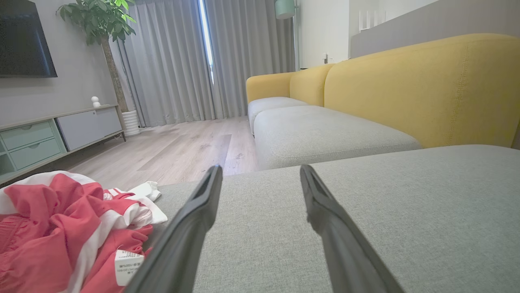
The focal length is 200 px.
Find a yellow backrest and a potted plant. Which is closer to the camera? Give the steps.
Yellow backrest: pixel (436, 88), depth ≈ 66.0 cm
Potted plant: pixel (98, 15), depth ≈ 231.4 cm
Compare the depths: 66.0 < 231.4
Answer: yellow backrest
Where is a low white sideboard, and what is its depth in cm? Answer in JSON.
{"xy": [38, 141], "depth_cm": 150.3}
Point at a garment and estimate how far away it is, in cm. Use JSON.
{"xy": [60, 221], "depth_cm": 21.0}
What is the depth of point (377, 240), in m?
0.234
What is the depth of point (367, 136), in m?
0.710
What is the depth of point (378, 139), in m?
0.691
